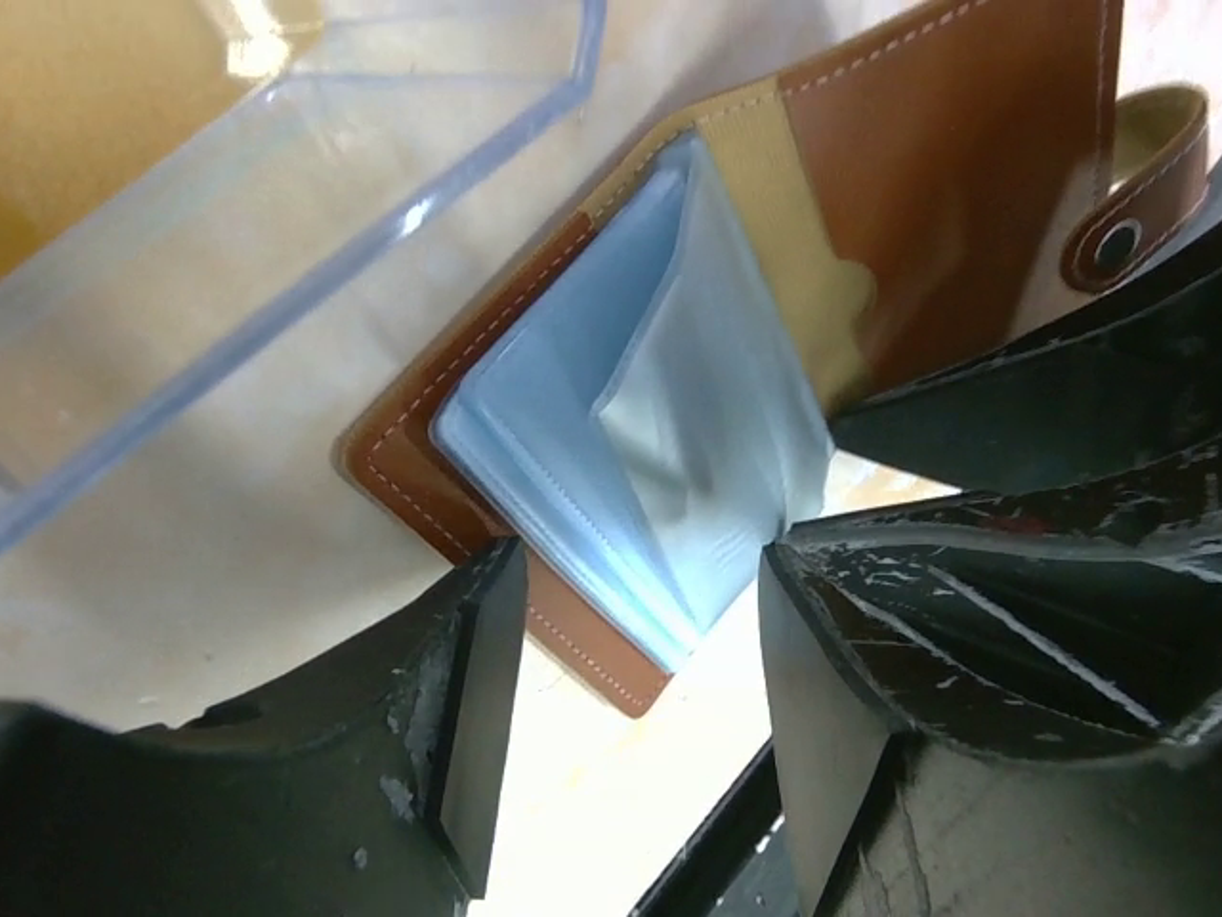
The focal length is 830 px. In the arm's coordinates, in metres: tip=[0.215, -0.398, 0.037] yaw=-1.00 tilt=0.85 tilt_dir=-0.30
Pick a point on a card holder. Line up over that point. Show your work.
Card holder: pixel (631, 425)
Spot straight below the gripper: (595, 543)
Gap right in the image ≈ 0.007 m
Gap up in the image ≈ 0.023 m
Image right, in the arm's axes = (cos(yaw), sin(yaw)) = (cos(-1.00), sin(-1.00)) = (0.540, -0.841)
Image up, in the arm's axes = (-sin(yaw), cos(yaw)) = (0.841, 0.540)
Move = gap right × image right + gap up × image up = 0.007 × (0.540, -0.841) + 0.023 × (0.841, 0.540) = (0.023, 0.007) m
Target = tip + move = (0.215, -0.398) + (0.023, 0.007) = (0.238, -0.391) m
Distance to move = √(0.023² + 0.007²) = 0.024 m
Lined up already (within 0.02 m)? 0.024 ≥ 0.02, so no
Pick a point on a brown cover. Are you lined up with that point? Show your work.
Brown cover: pixel (951, 113)
Spot straight below the gripper: (595, 543)
Gap right in the image ≈ 0.067 m
Gap up in the image ≈ 0.077 m
Image right, in the arm's axes = (cos(yaw), sin(yaw)) = (cos(-1.00), sin(-1.00)) = (0.540, -0.841)
Image up, in the arm's axes = (-sin(yaw), cos(yaw)) = (0.841, 0.540)
Move = gap right × image right + gap up × image up = 0.067 × (0.540, -0.841) + 0.077 × (0.841, 0.540) = (0.101, -0.015) m
Target = tip + move = (0.215, -0.398) + (0.101, -0.015) = (0.316, -0.413) m
Distance to move = √(0.101² + (-0.015)²) = 0.102 m
Lined up (within 0.02 m)? 0.102 ≥ 0.02, so no
